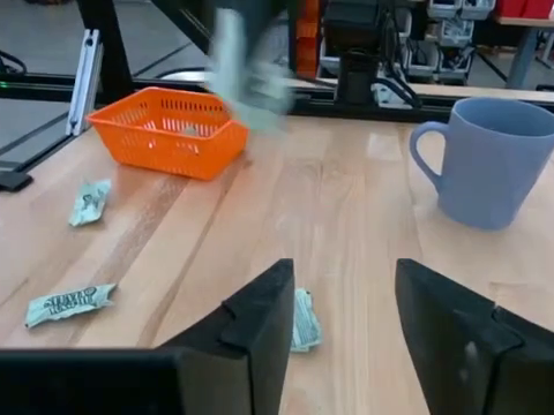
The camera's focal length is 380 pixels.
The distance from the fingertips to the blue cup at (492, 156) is 9 inches.
